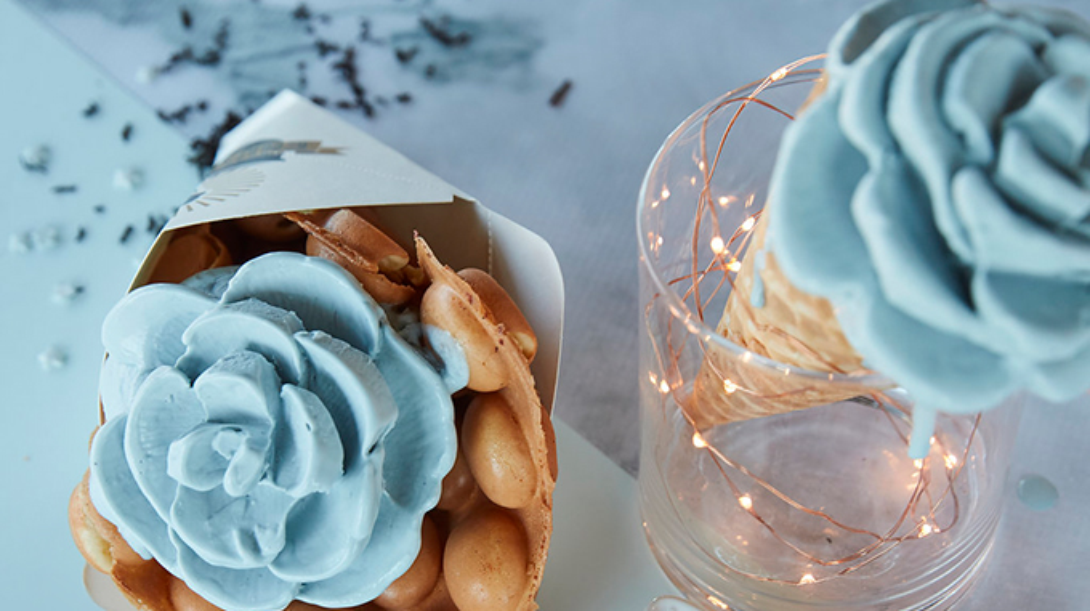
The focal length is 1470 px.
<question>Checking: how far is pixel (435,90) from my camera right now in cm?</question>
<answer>It's about 44.5 cm away.</answer>
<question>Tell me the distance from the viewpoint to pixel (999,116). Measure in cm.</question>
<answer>Approximately 22.8 cm.</answer>
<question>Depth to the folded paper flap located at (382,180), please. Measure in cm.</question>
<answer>Somewhere near 33.7 cm.</answer>
